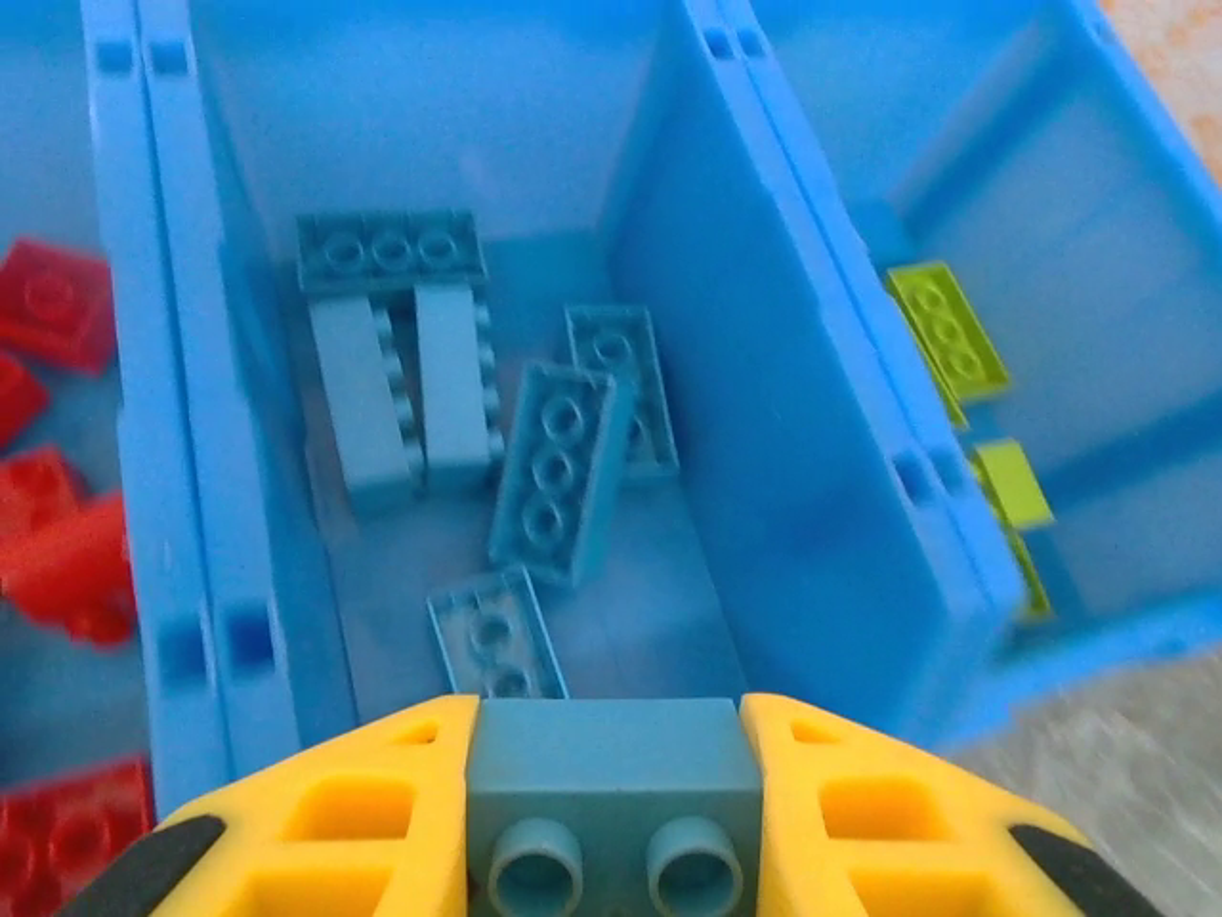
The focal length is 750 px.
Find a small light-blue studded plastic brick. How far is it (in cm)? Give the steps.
Location: (562, 476)
Edge pixels: (540, 578), (584, 371)
Size in the image = √((584 − 540)² + (578 − 371)²) = 212 px
Actual size ≈ 6.5 cm
Distance = focal length × actual size ÷ size in the image = 750 × 6.5 ÷ 212 = 23.0 cm
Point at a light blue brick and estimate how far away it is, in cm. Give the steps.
Location: (608, 807)
Edge pixels: (468, 808), (760, 808)
Size in the image = 760 − 468 = 292 px
Actual size ≈ 2.7 cm
Distance = focal length × actual size ÷ size in the image = 750 × 2.7 ÷ 292 = 6.9 cm
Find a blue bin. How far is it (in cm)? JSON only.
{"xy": [990, 138], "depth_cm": 30.5}
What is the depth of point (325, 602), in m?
0.21
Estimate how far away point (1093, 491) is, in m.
0.29
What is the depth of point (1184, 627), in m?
0.24
